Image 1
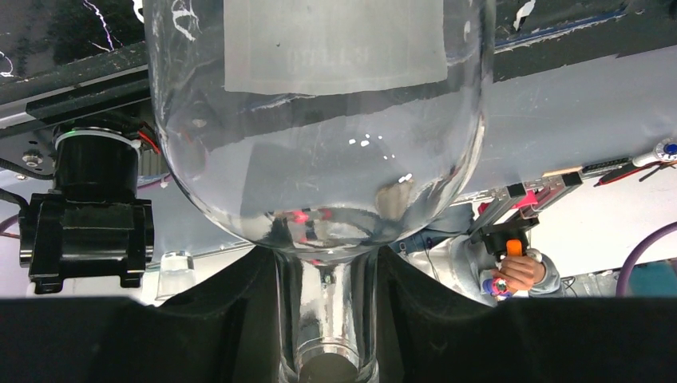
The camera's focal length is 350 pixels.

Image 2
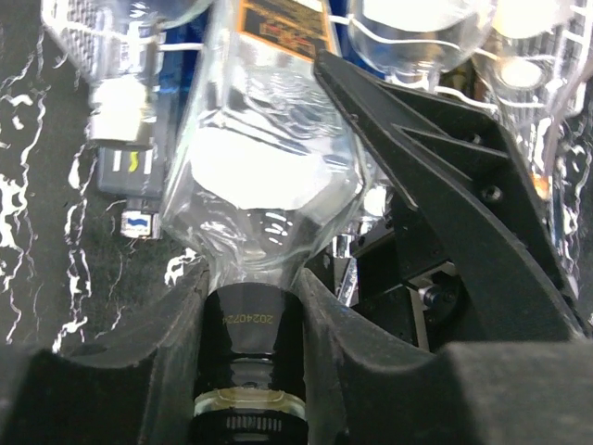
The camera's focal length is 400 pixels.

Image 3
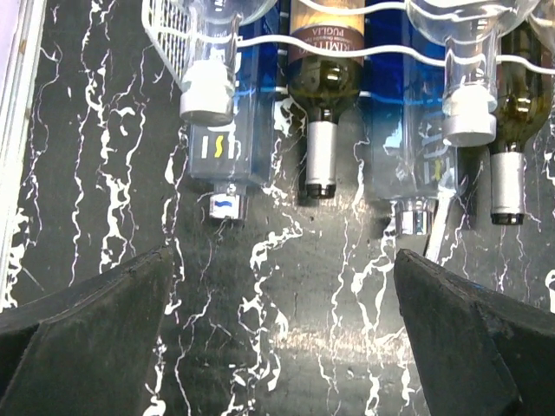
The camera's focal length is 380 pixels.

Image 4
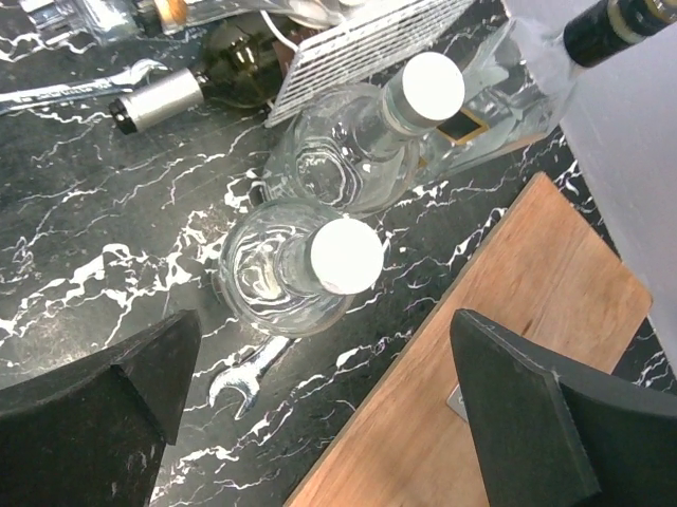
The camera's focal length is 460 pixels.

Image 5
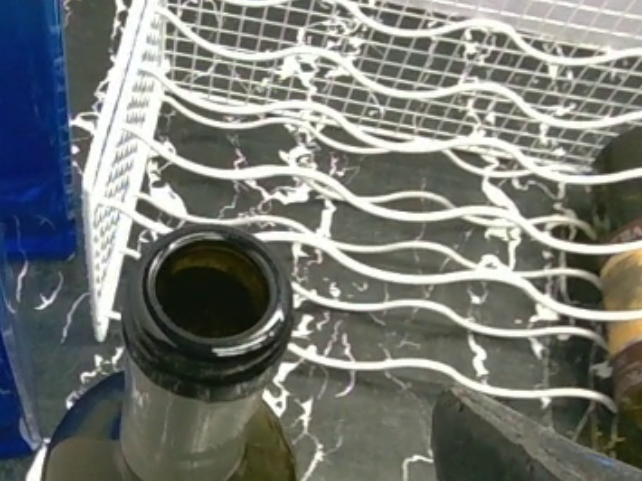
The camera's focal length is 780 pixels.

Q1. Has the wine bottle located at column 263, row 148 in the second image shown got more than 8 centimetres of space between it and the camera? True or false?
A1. true

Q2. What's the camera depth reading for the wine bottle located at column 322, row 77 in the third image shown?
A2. From where the picture was taken, the wine bottle located at column 322, row 77 in the third image shown is about 33 centimetres away.

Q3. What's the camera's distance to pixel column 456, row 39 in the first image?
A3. Along the camera's viewing axis, pixel column 456, row 39 in the first image is 8 centimetres out.

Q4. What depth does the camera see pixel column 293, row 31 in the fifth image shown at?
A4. Pixel column 293, row 31 in the fifth image shown sits 60 centimetres from the camera.

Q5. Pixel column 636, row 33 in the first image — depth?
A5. The depth of pixel column 636, row 33 in the first image is 30 centimetres.

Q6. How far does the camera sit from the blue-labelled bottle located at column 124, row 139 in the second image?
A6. The blue-labelled bottle located at column 124, row 139 in the second image appears at a camera distance of 20 centimetres.

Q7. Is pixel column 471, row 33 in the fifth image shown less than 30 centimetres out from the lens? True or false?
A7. false

